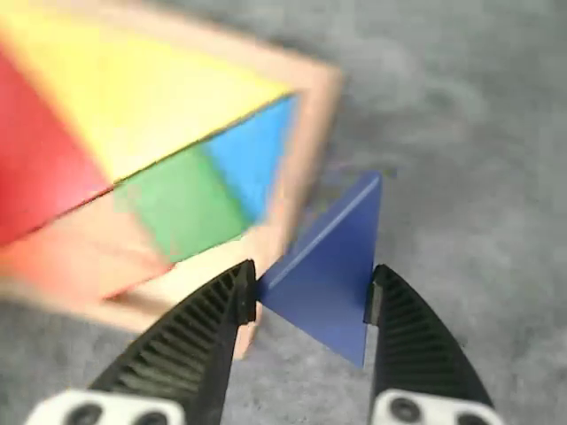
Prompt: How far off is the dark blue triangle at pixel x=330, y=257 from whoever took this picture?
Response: Maybe 11.4 cm.

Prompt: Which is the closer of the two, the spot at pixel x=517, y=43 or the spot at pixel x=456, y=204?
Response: I'd say the spot at pixel x=517, y=43.

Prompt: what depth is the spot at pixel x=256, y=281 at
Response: It's 12.1 cm away.

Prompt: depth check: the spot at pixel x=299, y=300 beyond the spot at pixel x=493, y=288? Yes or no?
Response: No

